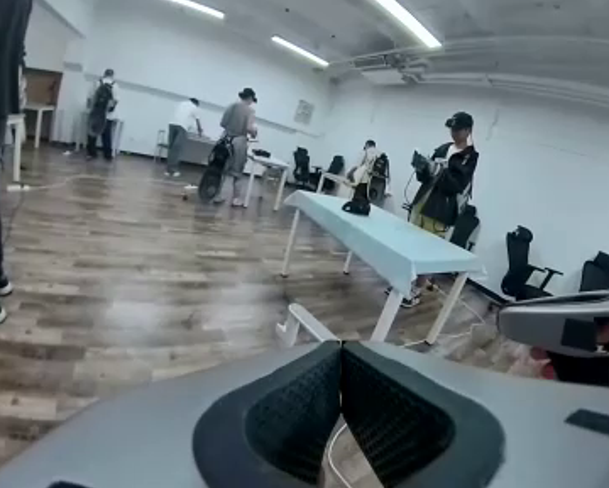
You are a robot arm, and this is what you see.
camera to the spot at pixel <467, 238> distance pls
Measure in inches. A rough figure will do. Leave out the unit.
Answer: 121
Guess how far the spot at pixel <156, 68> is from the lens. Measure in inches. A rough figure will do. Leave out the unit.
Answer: 165
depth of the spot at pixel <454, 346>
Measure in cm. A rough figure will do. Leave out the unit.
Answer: 178
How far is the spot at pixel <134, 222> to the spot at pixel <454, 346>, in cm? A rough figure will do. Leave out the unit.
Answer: 303
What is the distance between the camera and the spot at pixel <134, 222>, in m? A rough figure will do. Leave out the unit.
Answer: 2.29
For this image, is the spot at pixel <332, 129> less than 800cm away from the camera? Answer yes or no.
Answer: yes
